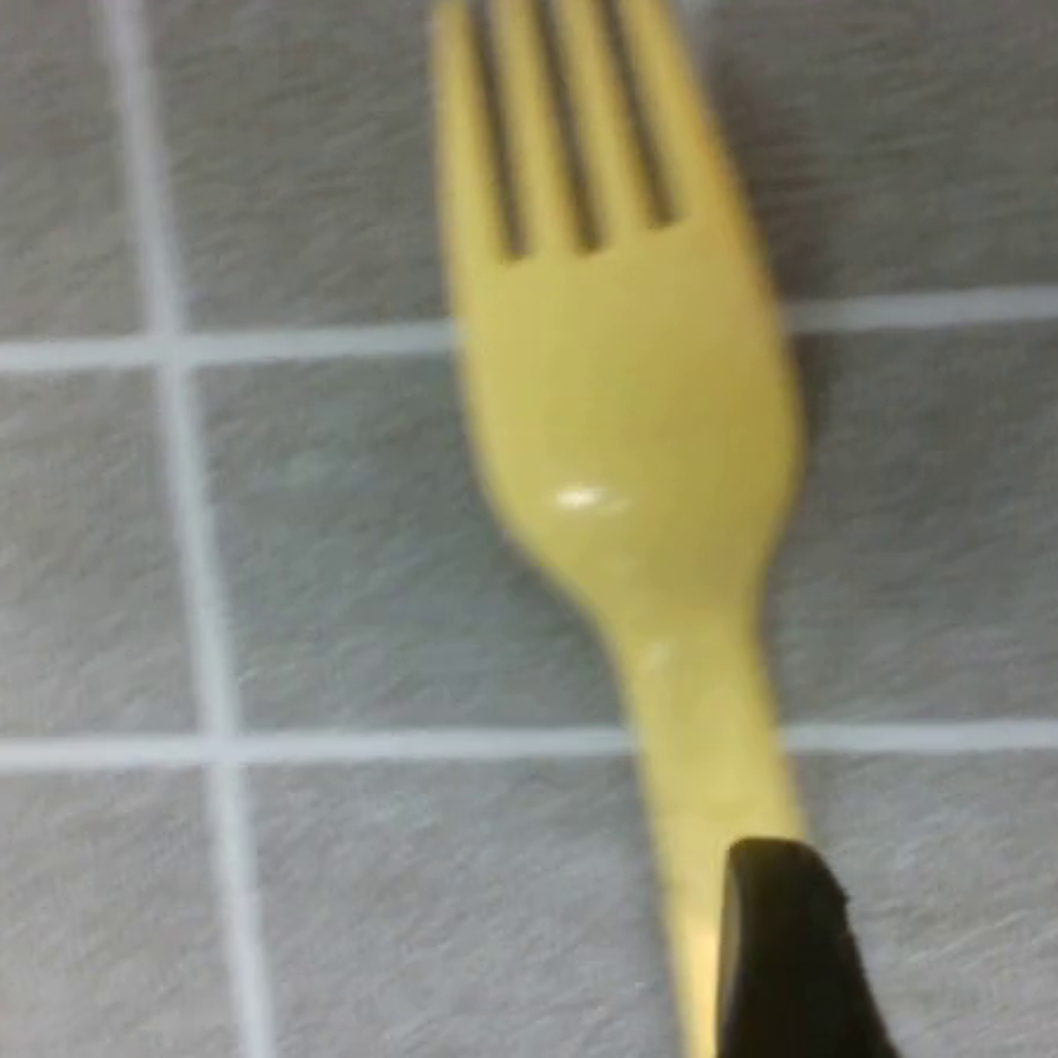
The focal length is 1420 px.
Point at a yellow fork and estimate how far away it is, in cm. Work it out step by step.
Location: (631, 388)
Endpoints: (535, 555), (791, 491)
Size in pixels = √((791 − 535)² + (555 − 491)²) = 264 px
Real size ≈ 2.5 cm
Distance from the camera = focal length × real size / size in pixels = 1420 × 2.5 / 264 = 13.4 cm
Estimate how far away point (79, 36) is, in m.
0.145
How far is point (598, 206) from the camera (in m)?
0.134
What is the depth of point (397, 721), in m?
0.156
